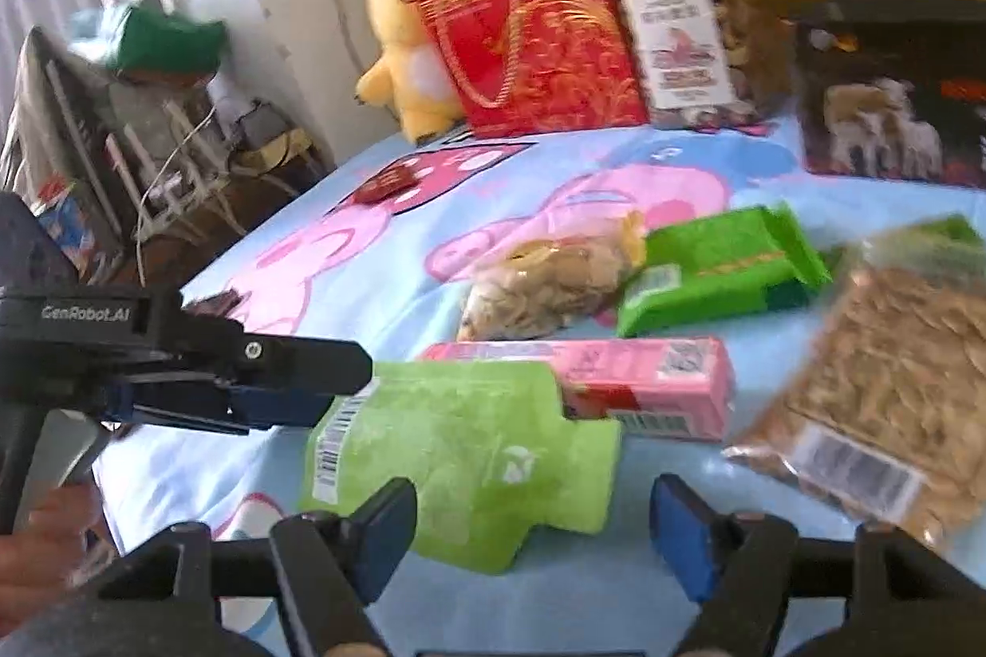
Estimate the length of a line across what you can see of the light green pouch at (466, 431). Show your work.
True span: about 6.1 cm
Edges: (443, 562), (479, 360)
Span in pixels = sqrt((479 - 443)^2 + (562 - 360)^2) = 205 px
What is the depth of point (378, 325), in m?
0.296
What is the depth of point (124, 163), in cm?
64.6
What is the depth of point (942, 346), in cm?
14.0
